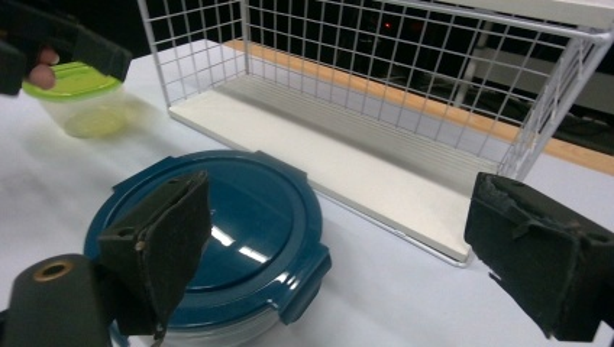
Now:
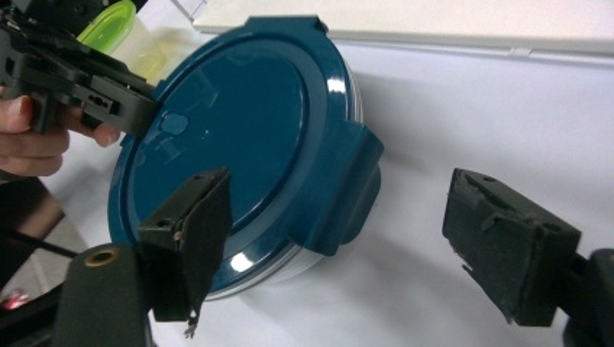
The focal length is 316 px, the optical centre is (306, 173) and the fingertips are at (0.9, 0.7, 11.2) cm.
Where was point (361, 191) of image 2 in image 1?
[314, 286]
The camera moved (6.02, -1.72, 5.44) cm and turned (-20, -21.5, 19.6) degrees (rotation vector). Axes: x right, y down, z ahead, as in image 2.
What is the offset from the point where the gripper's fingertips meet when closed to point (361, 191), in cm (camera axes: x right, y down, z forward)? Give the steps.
Same point in image 1: (314, 286)
Lens distortion: small
With the camera's turn undone = (314, 286) rotated by (20, 21.5, -19.6) degrees = (456, 147)
Disparity in x = 456 - 361 = 95 px
Pixels from centre = 456 - 306 = 150 px
Depth = (focal length × move right - pixels from centre × move ahead) / disparity = (316 × 6.02 - 150 × 5.44) / 95 = (1902.32 - 816) / 95 = 1086.32 / 95 = 11.4 cm
Right of the camera = (x - centre x) × depth / focal length = (361 - 306) × 11.4 / 316 = 2.0 cm
Down from the camera = (y - centre y) × depth / focal length = (191 - 173) × 11.4 / 316 = 0.6 cm
Offset = (right, down, depth) - fingertips = (2.0, 0.6, 11.4) - (0.9, 0.7, 11.2) = (1.1, -0.1, 0.2) cm
Is that point where the fingertips would close? yes
